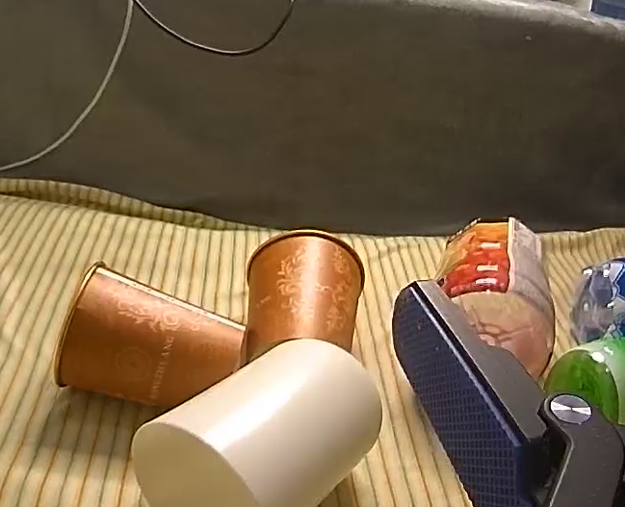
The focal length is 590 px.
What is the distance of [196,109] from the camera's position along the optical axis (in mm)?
463

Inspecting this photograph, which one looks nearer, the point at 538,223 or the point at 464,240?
the point at 464,240

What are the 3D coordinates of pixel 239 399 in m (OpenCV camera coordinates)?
(-0.026, 0.058, 0.227)

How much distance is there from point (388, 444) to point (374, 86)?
11.68 inches

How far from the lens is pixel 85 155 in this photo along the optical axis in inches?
18.43

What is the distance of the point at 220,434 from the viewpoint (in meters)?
0.206

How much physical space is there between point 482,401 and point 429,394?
18 millimetres

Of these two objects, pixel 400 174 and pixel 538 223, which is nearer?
pixel 400 174

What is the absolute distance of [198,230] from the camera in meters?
0.449

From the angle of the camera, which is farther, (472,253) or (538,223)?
(538,223)

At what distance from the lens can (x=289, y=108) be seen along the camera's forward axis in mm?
477

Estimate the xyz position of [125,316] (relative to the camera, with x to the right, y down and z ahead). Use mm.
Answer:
(-86, 31, 270)

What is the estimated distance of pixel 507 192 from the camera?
0.557 metres

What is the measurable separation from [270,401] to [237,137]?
0.298m

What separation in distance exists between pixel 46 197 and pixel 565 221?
50.0cm

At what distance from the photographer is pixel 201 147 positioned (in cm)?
47.9

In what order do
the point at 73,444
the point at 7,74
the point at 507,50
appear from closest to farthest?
the point at 73,444 < the point at 7,74 < the point at 507,50

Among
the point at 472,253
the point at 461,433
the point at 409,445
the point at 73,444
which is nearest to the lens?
the point at 461,433

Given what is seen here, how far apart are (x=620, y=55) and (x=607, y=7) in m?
0.948

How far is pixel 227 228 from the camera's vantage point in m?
0.491

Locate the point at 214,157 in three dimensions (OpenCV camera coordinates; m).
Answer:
(-0.082, -0.080, 0.485)

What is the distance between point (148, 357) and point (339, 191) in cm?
28.9

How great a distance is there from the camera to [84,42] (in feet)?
1.392
